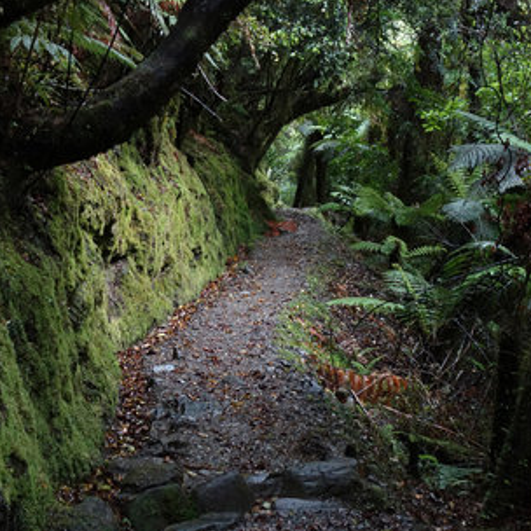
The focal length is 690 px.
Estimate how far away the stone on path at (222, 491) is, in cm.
410.5
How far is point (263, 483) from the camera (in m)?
4.398
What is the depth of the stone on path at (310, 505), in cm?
408.2
